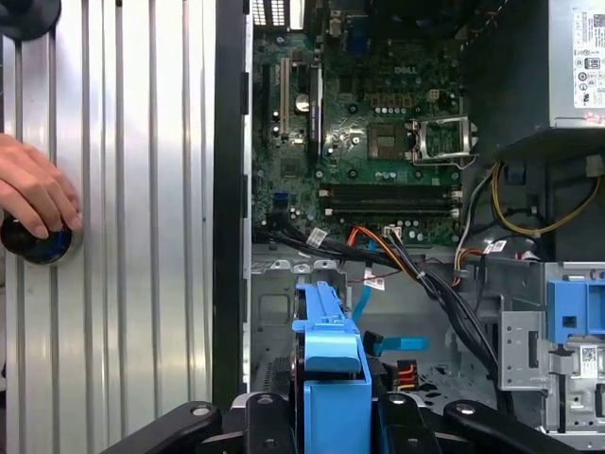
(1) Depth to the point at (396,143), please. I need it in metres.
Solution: about 0.431 metres
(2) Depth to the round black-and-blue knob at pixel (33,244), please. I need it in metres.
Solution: about 0.392 metres
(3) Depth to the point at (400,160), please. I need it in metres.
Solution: about 0.431 metres
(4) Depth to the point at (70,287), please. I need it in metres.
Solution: about 0.440 metres
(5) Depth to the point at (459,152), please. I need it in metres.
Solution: about 0.411 metres
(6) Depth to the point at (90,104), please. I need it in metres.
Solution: about 0.444 metres
